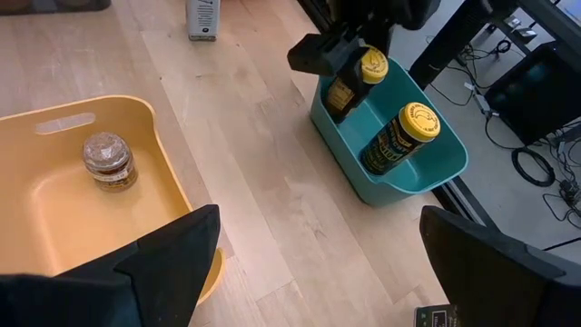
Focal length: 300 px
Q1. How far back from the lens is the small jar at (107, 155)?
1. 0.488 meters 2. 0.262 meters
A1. 2. 0.262 meters

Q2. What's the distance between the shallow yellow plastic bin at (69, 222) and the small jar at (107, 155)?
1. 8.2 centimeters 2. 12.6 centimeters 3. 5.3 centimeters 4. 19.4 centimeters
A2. 1. 8.2 centimeters

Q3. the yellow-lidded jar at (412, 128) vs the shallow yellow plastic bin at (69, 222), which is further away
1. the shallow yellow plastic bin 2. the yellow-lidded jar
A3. 2. the yellow-lidded jar

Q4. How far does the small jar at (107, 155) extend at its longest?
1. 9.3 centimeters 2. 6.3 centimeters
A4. 2. 6.3 centimeters

